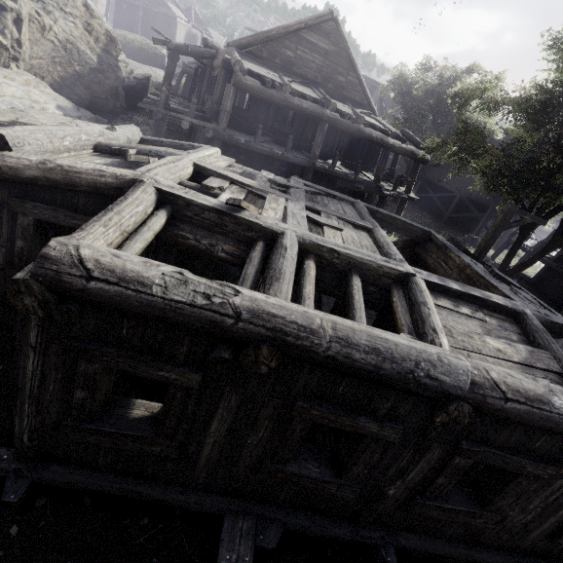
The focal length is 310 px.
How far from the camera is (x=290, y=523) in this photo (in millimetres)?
4305

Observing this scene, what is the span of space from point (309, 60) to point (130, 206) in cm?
1533

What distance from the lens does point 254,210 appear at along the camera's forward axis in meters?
5.26

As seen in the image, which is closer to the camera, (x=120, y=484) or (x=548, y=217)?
(x=120, y=484)

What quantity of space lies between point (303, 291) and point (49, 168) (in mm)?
4072

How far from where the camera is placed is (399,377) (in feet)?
10.6

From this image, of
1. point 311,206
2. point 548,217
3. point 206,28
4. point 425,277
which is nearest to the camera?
point 425,277

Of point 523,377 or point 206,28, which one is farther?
point 206,28

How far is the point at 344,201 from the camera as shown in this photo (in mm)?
9112

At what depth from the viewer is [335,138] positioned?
17.5 m

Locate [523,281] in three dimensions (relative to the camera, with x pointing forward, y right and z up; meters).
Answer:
(22.17, 17.76, 0.06)

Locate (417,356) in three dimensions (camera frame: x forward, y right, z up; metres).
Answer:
(3.27, 1.45, -0.80)

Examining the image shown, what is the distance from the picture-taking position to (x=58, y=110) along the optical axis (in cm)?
1167

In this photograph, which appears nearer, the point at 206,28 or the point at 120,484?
the point at 120,484

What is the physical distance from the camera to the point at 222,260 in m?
5.06

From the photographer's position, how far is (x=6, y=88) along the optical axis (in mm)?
10608

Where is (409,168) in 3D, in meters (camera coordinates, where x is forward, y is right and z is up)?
(29.53, 12.37, 10.87)

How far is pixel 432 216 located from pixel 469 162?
48.7 feet

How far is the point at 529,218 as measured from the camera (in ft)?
33.2

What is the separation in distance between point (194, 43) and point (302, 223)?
216ft

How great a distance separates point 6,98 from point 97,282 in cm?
1163

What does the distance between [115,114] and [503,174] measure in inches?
838

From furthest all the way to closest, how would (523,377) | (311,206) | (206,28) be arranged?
1. (206,28)
2. (311,206)
3. (523,377)
